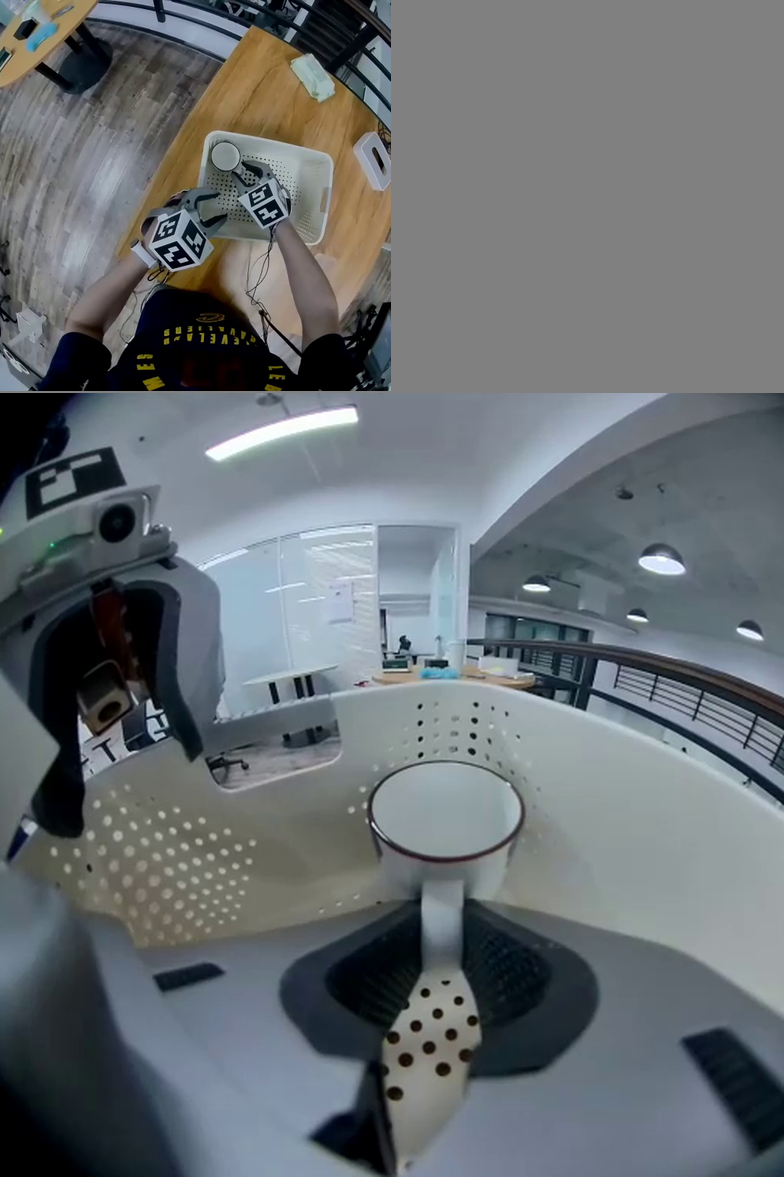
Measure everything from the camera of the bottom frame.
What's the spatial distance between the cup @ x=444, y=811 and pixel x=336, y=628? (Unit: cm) Best guess: 302.1 centimeters.
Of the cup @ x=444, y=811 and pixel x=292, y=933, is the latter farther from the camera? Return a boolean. false
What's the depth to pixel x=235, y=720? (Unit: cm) Pixel x=235, y=720 sits about 10.0 centimeters away.
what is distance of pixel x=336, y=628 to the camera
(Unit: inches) Pixel x=336, y=628 sits about 96.1 inches away.
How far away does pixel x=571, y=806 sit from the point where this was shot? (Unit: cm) Roughly 9.0 centimeters.
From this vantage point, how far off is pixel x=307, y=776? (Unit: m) Around 0.122 meters.
